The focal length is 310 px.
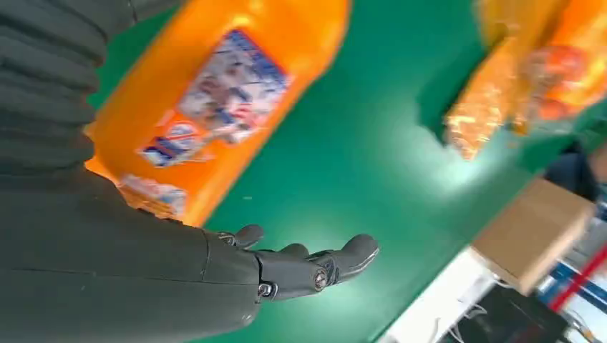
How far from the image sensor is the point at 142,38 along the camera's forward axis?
19.8 cm

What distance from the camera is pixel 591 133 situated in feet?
2.21

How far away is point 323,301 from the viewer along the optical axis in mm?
481

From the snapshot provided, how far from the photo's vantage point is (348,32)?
265mm

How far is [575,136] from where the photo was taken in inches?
26.60

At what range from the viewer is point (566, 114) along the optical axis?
45.2 cm
